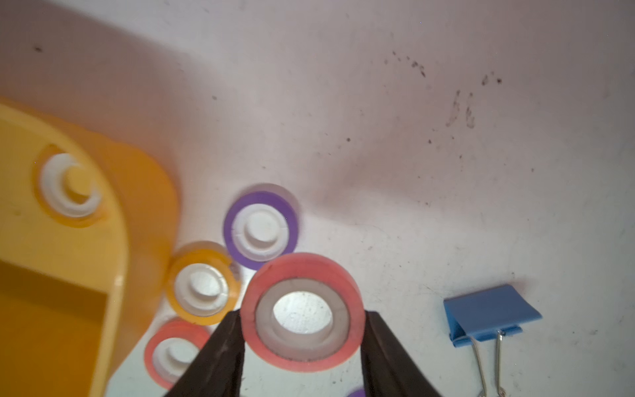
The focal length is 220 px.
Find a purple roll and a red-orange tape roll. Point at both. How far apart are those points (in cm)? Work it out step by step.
Purple roll: at (261, 218), depth: about 15.5 cm
Red-orange tape roll: at (296, 272), depth: about 9.1 cm
Difference in the image plane: about 3.2 cm
Depth difference = 15.5 - 9.1 = 6.4 cm
Distance = sqrt(difference in the image plane^2 + depth difference^2) = sqrt(3.2^2 + 6.4^2) = 7.2 cm
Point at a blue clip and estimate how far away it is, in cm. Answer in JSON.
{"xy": [481, 313], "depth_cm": 15.0}
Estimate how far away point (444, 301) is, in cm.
16.4
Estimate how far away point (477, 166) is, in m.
0.148
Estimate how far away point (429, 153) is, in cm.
14.7
